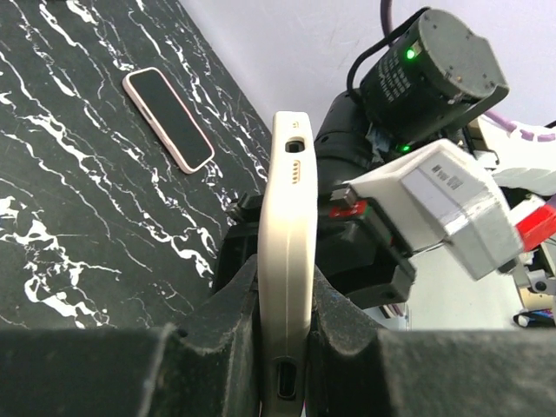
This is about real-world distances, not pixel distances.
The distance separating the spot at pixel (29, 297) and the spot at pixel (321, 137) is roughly 279 millimeters.
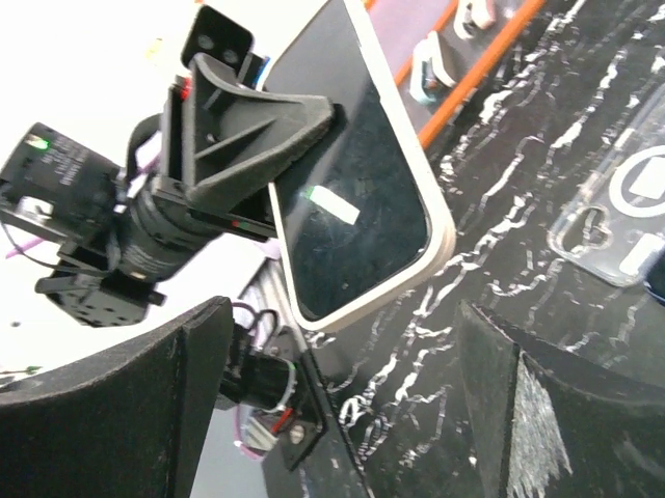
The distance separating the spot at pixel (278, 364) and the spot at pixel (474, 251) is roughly 269 millimeters.
